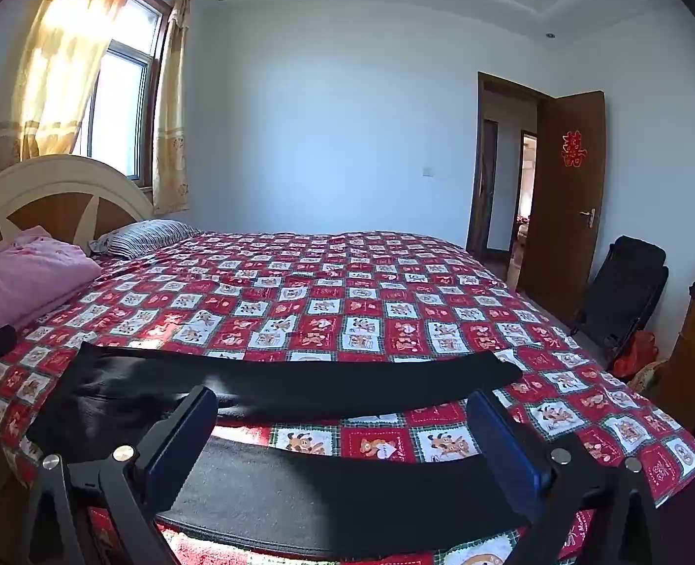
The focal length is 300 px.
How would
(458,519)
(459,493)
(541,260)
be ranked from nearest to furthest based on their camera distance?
(458,519) → (459,493) → (541,260)

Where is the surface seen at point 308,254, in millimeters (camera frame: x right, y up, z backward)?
(-160, 117, -1247)

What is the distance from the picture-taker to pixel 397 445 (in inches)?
13.86

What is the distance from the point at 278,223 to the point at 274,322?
1.963m

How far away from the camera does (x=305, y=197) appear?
245.2 cm

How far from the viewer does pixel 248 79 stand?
6.752ft

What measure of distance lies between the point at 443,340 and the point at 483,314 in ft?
0.665

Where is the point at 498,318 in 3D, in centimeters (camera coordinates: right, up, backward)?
(40.4, -9.3, -73.4)

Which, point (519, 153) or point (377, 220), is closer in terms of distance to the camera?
point (377, 220)

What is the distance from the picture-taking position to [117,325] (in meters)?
0.583

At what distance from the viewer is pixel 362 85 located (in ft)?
7.025

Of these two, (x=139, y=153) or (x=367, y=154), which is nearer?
(x=139, y=153)

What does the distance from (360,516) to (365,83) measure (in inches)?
105.94

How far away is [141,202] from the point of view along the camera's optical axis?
1541 mm

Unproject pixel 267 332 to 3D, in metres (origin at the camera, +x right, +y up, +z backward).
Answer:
(-0.175, -0.109, -0.638)

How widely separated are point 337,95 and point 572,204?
7.153ft

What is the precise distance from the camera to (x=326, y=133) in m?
2.279

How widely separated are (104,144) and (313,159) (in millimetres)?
1628

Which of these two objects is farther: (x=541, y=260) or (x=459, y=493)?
(x=541, y=260)

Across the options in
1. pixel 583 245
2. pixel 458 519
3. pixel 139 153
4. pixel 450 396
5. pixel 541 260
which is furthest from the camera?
pixel 541 260

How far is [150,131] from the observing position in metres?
1.612

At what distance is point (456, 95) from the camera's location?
216.0 centimetres

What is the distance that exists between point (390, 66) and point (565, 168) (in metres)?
1.763
